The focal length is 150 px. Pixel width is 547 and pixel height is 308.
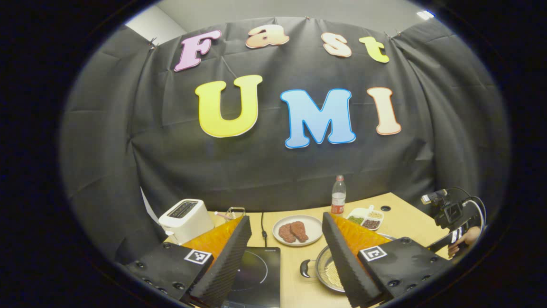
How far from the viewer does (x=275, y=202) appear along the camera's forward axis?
74.6 cm

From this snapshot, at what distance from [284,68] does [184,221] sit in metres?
0.898

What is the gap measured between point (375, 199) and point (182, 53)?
1547 millimetres

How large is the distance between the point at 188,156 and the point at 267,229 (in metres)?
0.566

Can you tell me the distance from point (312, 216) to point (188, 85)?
1009mm

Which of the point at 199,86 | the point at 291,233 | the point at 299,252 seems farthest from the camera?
the point at 199,86

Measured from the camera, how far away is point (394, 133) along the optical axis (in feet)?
2.091

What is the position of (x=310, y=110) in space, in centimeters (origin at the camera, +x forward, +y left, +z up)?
(66.6, -17.2, 23.2)

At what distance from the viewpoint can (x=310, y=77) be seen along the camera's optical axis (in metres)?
0.663

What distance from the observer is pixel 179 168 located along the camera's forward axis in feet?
2.392

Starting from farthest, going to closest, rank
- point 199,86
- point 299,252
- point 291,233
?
1. point 199,86
2. point 291,233
3. point 299,252

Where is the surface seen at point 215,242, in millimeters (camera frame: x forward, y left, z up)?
(92, 46, -78)

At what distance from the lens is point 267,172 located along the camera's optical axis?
2.342ft

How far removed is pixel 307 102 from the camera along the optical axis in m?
0.661

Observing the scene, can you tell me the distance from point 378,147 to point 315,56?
662mm

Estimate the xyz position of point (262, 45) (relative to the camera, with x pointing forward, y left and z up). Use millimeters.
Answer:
(669, 73, 721)

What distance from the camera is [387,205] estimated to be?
550mm

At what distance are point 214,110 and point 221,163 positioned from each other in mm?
303

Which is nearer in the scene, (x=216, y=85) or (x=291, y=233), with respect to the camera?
(x=291, y=233)

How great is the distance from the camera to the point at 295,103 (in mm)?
664

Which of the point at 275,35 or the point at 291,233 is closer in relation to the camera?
the point at 291,233

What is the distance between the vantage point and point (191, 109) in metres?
0.668
